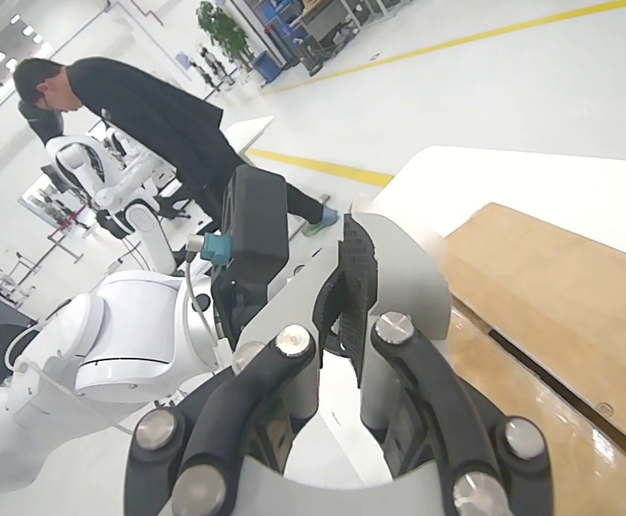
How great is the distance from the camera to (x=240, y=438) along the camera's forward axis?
7.0 cm

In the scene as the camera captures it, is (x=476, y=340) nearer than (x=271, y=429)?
No

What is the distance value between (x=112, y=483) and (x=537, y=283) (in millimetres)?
2473

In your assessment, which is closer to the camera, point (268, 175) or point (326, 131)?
point (268, 175)

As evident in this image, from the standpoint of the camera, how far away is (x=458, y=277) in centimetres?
35.4

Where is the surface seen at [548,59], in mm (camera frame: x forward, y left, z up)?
(1827, -1260, 1076)

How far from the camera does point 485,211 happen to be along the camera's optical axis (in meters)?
0.397

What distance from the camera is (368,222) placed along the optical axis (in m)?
0.112

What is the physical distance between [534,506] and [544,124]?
6.239 feet

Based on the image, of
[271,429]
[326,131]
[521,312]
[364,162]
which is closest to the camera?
[271,429]

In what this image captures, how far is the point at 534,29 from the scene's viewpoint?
2.109 meters

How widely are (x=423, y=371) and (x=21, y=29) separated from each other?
808.9 centimetres

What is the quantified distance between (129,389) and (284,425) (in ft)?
0.818

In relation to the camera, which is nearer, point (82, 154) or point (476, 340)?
point (476, 340)

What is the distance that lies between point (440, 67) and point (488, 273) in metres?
2.818

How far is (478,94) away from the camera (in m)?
2.075

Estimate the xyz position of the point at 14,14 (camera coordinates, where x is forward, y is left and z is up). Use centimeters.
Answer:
(559.8, 460.8, 373.0)

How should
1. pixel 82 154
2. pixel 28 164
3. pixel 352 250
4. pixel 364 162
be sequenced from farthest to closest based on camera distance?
pixel 28 164 → pixel 364 162 → pixel 82 154 → pixel 352 250

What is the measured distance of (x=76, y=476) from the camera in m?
2.336

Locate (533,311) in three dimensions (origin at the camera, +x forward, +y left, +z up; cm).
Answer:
(28.3, -17.4, -4.5)

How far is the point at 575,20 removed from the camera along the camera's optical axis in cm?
187.1

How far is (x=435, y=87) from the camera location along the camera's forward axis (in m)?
2.499

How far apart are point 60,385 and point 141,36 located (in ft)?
24.256
